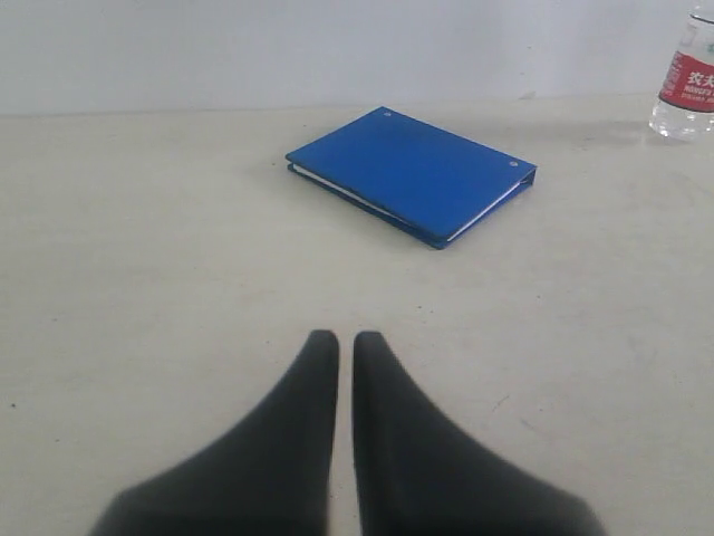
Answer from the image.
(1) The spot at pixel <286, 126> — depth?
Solution: The camera is 62.9 centimeters from the spot at pixel <286, 126>.
(2) what depth is the spot at pixel <437, 470> at
Solution: About 6.4 centimeters from the camera.
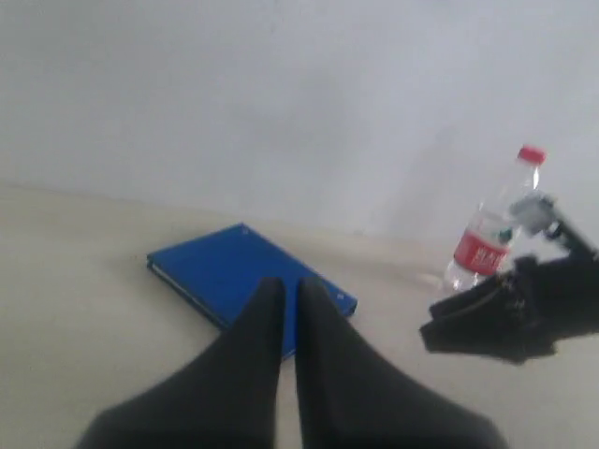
(3) The spot at pixel <567, 156> — depth?
Solution: The camera is 74.1 centimeters from the spot at pixel <567, 156>.
(4) what depth is the spot at pixel <343, 365> at
Solution: About 7.4 centimeters from the camera.
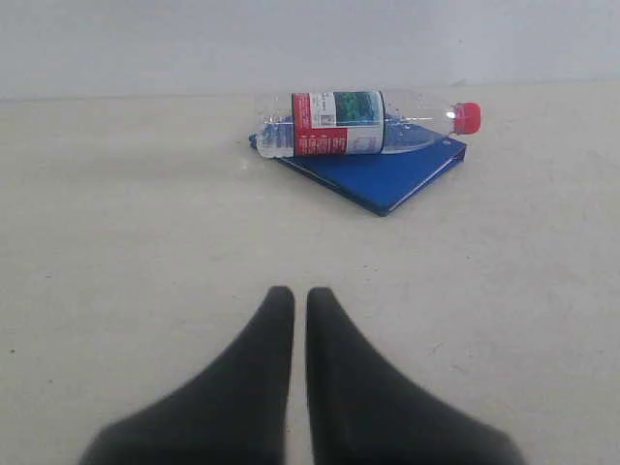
(5) The spot at pixel <372, 100> — depth?
Solution: The camera is 47.1 centimeters from the spot at pixel <372, 100>.
(6) what depth is the spot at pixel <322, 276> at
Solution: About 37.6 centimeters from the camera.
